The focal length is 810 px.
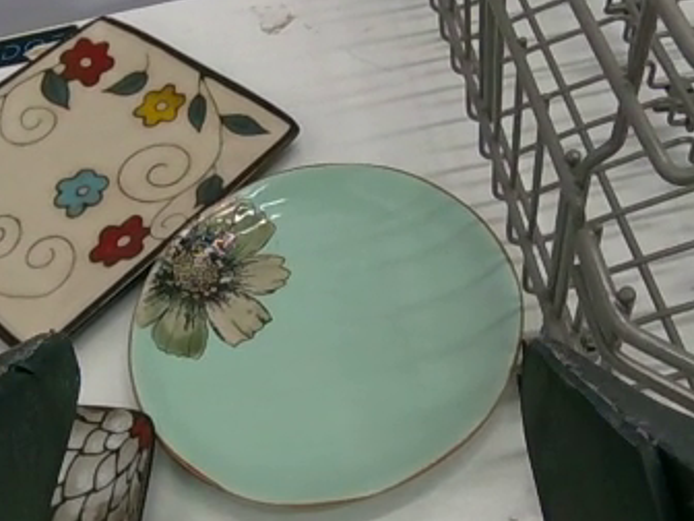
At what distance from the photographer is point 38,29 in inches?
24.49

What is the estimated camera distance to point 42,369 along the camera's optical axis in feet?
0.438

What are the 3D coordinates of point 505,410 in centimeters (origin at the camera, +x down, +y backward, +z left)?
(7.0, -38.3, -7.4)

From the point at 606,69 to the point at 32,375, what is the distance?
0.181 metres

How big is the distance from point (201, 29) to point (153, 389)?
0.299 meters

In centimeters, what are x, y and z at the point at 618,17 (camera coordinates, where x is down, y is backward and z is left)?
(-14.8, -49.8, -16.5)

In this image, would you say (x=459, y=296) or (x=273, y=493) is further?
(x=459, y=296)

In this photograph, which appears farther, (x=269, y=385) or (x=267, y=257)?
(x=267, y=257)

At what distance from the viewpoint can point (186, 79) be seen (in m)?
0.545

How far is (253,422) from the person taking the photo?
0.394m

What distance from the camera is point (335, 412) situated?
391mm

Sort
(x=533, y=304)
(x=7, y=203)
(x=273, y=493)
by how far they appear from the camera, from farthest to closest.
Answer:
(x=7, y=203), (x=533, y=304), (x=273, y=493)

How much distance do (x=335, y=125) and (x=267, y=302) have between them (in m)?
0.137

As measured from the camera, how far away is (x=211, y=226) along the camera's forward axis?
0.465m

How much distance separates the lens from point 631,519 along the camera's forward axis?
96mm

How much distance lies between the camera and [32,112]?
1.807 feet

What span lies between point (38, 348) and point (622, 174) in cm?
38.2

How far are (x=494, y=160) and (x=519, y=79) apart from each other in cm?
8.4

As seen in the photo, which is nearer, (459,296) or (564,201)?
(564,201)

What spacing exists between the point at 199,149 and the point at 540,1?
0.246 m

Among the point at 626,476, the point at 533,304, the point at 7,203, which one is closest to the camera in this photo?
the point at 626,476

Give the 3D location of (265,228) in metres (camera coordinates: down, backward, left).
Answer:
(-0.018, -0.463, 0.047)

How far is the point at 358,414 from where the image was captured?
0.388 meters
